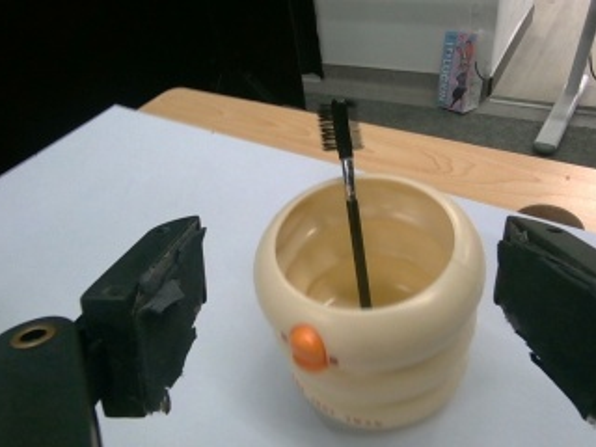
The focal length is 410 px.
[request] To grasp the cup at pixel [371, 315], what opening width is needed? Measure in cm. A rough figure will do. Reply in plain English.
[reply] For the cup at pixel [371, 315], the width is 9 cm.
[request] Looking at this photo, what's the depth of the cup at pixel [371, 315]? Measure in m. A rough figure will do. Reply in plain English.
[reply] The camera is separated from the cup at pixel [371, 315] by 0.15 m.
